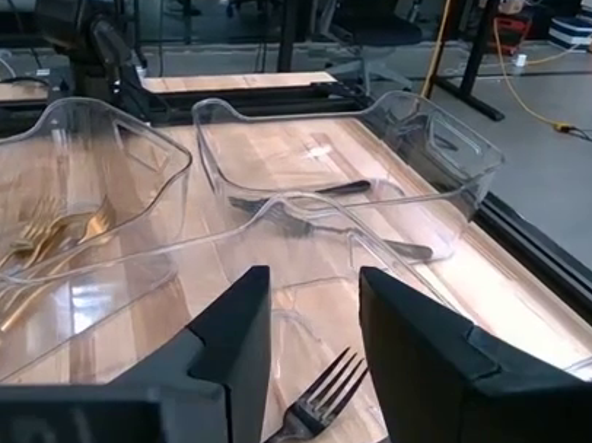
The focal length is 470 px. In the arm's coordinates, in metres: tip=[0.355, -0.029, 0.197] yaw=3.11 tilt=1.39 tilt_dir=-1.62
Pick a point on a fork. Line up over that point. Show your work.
Fork: at (312, 413)
Going straight down, the gripper lands: below the image
Gap right in the image ≈ 0.028 m
Gap up in the image ≈ 0.105 m
Image right, in the arm's axes = (cos(yaw), sin(yaw)) = (cos(3.11), sin(3.11)) = (-1.000, 0.032)
Image up, in the arm's axes = (-sin(yaw), cos(yaw)) = (-0.032, -1.000)
Move = gap right * image right + gap up * image up = 0.028 * (-1.000, 0.032) + 0.105 * (-0.032, -1.000) = (-0.031, -0.104) m
Target = tip + move = (0.355, -0.029) + (-0.031, -0.104) = (0.324, -0.133) m
Distance to move = sqrt((-0.031)^2 + (-0.104)^2) = 0.109 m
Lined up before the move (within 0.02 m)? 0.109 >= 0.02, so no
